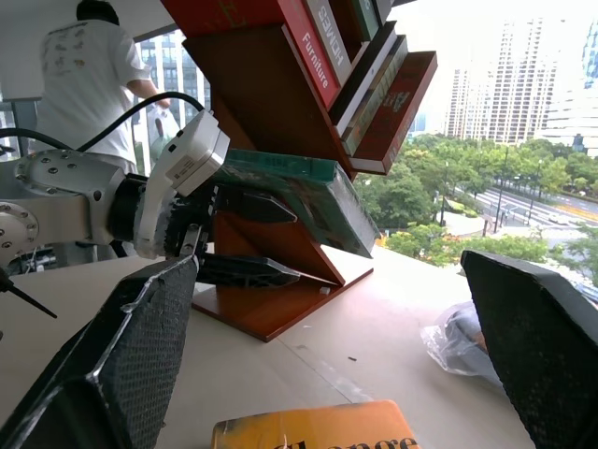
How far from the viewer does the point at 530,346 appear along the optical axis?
0.236 feet

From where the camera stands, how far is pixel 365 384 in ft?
1.14

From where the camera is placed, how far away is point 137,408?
2.55 inches

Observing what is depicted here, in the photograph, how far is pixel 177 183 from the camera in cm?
23.5

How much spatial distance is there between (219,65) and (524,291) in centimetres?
42.1

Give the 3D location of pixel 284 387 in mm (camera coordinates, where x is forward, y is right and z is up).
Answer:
(346, -8, -152)

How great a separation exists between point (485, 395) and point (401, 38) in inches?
17.39

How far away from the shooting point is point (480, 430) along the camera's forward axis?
290 millimetres

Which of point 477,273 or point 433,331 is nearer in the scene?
point 477,273

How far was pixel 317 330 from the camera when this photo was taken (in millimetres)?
438

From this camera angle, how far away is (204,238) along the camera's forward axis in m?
0.28

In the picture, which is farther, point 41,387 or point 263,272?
point 263,272

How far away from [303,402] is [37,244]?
0.24 meters

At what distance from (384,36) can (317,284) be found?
1.143ft

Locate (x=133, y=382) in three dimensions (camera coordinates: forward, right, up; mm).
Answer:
(64, -28, -27)

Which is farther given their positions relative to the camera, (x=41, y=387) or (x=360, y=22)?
(x=360, y=22)

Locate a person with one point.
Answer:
[88,76]

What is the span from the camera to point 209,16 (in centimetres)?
36.4
